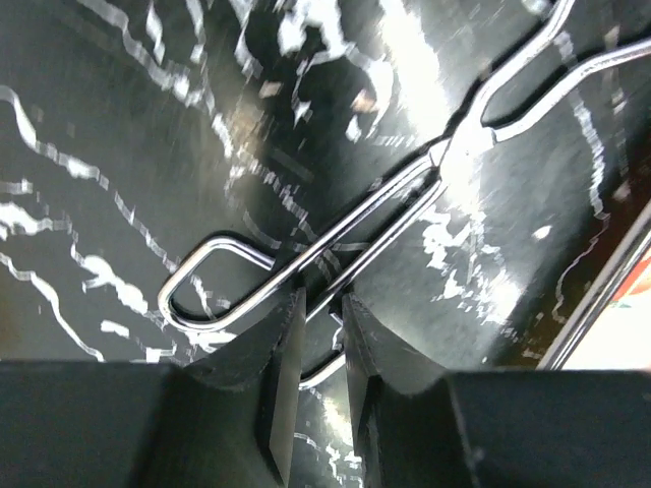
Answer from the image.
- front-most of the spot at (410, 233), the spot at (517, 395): spot at (517, 395)
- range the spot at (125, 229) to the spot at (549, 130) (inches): 5.5
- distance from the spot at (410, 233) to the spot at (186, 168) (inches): 3.0
